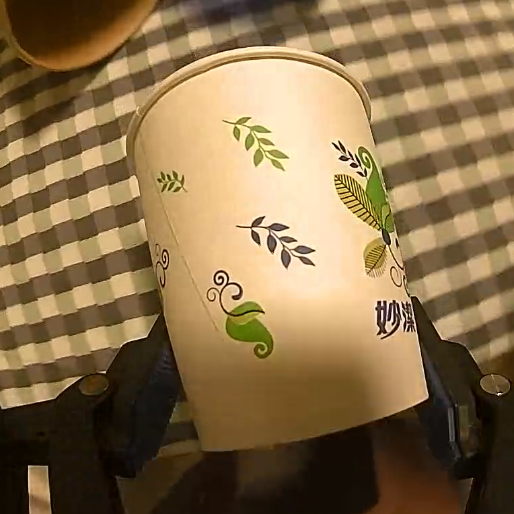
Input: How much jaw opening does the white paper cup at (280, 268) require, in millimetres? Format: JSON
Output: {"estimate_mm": 54}
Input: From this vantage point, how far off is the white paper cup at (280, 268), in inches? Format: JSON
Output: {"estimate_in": 3.0}
